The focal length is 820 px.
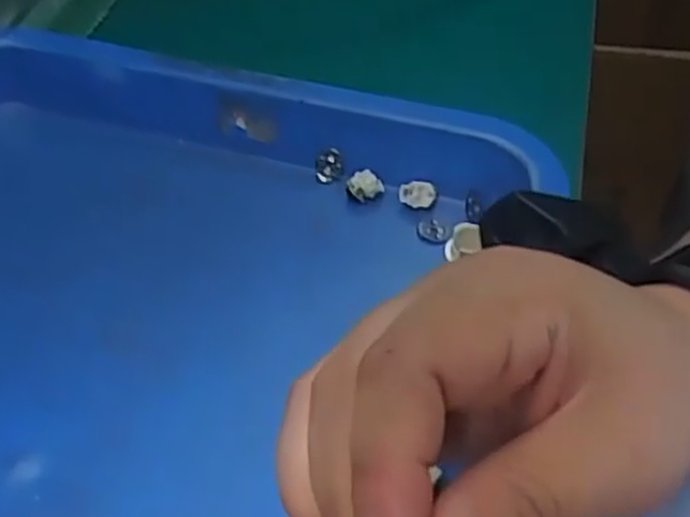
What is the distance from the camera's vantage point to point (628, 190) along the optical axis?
122.7 centimetres

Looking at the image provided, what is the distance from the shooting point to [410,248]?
15.41 inches

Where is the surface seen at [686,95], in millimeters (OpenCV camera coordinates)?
(475, -226, 1119)

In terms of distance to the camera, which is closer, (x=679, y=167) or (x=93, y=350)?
(x=93, y=350)

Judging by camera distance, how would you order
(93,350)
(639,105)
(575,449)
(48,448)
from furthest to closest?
(639,105), (93,350), (48,448), (575,449)

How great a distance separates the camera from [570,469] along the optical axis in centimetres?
17.3

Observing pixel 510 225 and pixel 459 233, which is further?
pixel 459 233

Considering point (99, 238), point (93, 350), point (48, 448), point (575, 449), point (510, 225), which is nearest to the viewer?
point (575, 449)

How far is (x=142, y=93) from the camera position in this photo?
431 mm

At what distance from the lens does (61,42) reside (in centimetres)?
43.9

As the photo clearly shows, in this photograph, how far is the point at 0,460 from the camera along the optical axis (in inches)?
12.23

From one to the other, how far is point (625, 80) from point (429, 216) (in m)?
0.816

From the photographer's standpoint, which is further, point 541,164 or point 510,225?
point 541,164

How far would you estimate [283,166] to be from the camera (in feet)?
1.390

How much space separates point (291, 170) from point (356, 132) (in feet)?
0.134

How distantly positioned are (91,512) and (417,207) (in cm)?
19.7

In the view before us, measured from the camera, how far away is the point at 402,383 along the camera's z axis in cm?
16.1

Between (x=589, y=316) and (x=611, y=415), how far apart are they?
0.073ft

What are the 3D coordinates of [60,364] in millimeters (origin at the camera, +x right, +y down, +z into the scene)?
(-118, 44, 346)

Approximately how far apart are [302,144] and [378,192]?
4.9 cm

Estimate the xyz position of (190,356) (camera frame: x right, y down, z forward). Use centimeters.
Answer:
(-6.7, 4.2, 35.8)

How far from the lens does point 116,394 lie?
1.106ft

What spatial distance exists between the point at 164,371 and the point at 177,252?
0.070 metres
